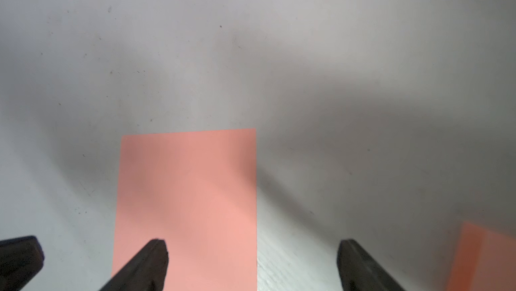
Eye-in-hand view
Would the gripper still be short of the paper at (193, 208) after advancing 10 cm in the direction it points? Yes or no?
No
If I wanted my jaws lined up with the paper at (193, 208), how far would I slide sideways? Use cm. Roughly is fine.
4 left
